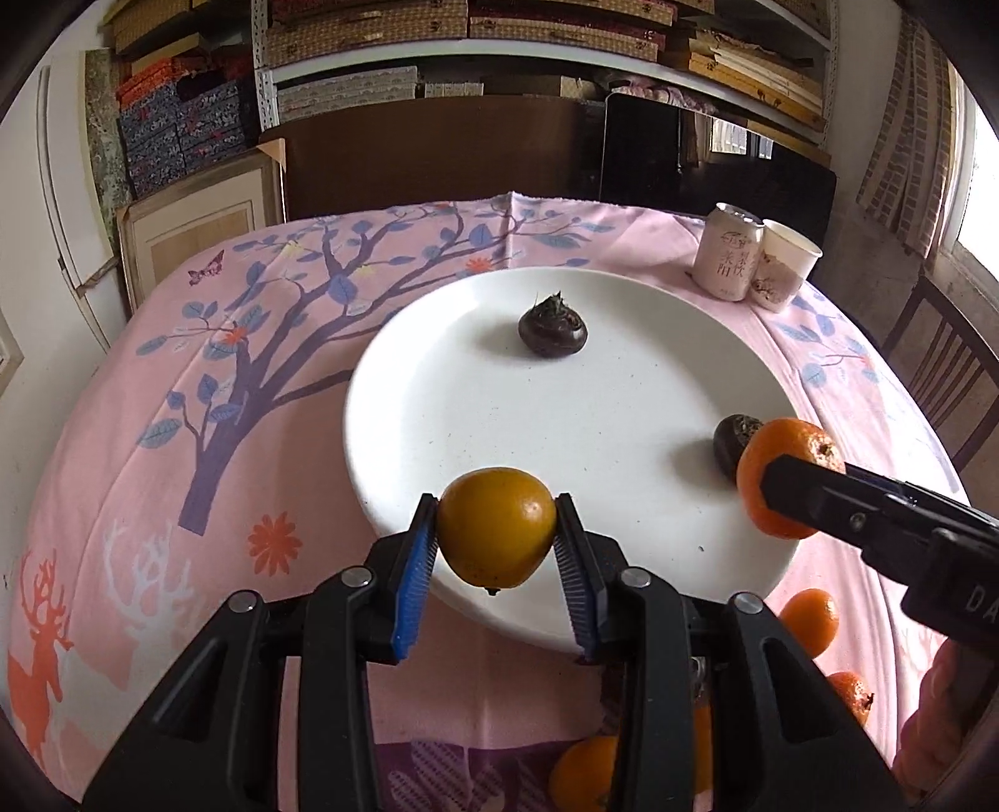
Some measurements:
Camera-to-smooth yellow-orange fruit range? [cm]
9.7
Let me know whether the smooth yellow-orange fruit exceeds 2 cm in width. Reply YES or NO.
YES
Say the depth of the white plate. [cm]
20.1
